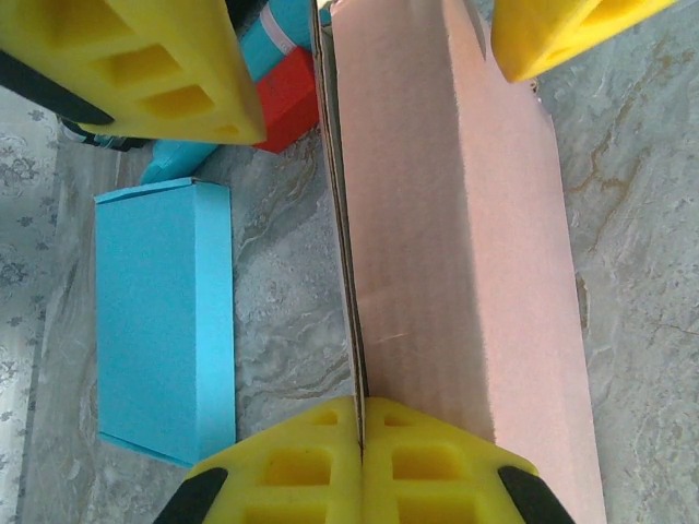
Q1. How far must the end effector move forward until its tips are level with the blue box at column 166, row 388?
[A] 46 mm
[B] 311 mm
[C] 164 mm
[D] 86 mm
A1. C

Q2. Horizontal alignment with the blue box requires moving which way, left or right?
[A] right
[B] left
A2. B

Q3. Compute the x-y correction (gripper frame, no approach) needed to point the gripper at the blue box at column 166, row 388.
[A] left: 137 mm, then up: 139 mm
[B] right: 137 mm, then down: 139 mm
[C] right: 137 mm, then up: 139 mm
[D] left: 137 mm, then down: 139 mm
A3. D

